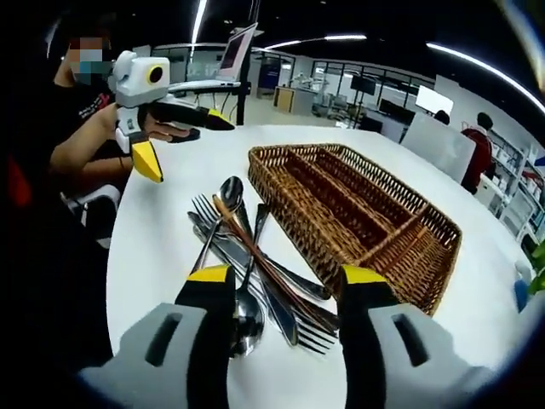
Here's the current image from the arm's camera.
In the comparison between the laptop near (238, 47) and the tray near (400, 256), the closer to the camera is the tray.
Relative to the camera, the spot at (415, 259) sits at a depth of 20.3cm.
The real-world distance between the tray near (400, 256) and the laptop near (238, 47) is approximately 81.2cm.
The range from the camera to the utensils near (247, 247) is 20.2cm.
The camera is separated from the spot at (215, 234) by 21.1cm.
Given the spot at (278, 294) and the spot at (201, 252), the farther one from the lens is the spot at (201, 252).
